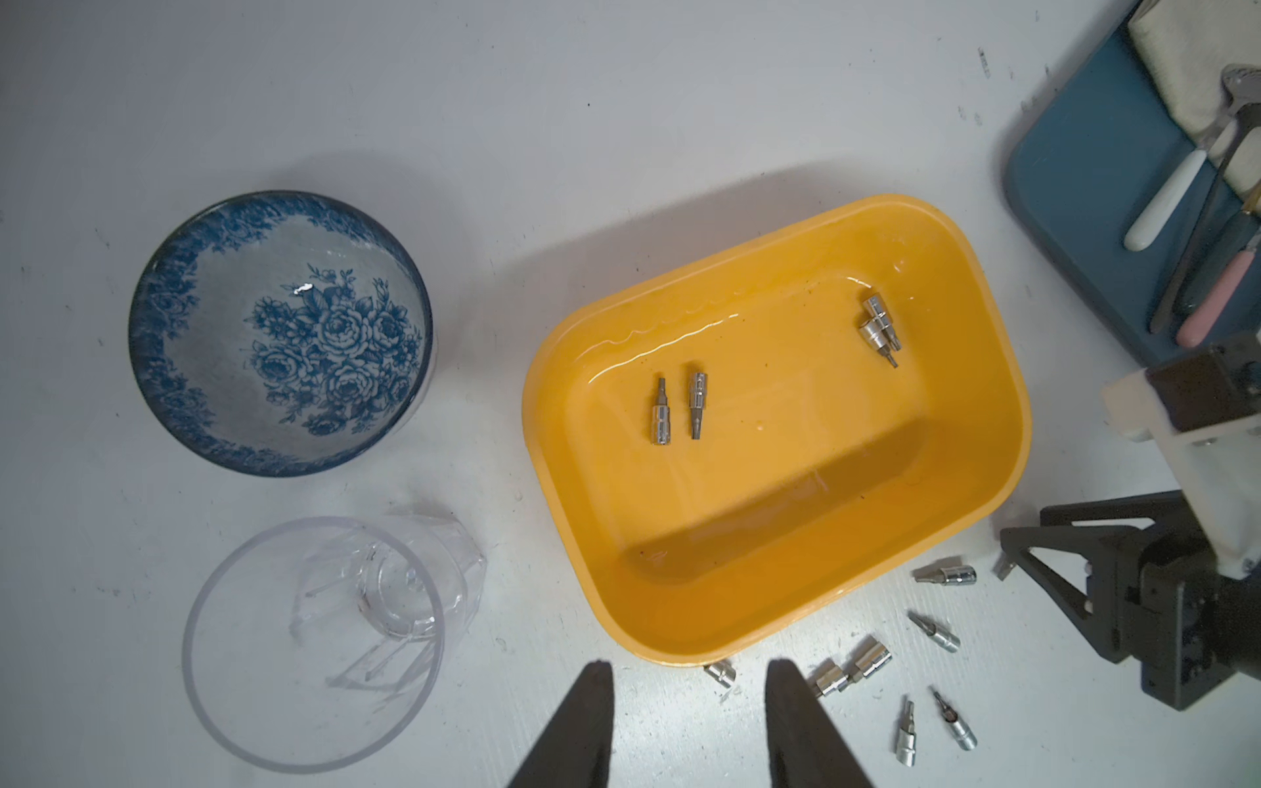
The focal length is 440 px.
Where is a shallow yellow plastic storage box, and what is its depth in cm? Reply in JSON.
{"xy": [851, 458], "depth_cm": 28.7}
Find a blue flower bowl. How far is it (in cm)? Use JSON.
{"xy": [282, 324], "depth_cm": 22.4}
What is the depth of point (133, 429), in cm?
23.2
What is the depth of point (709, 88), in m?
0.296
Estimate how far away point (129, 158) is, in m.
0.241
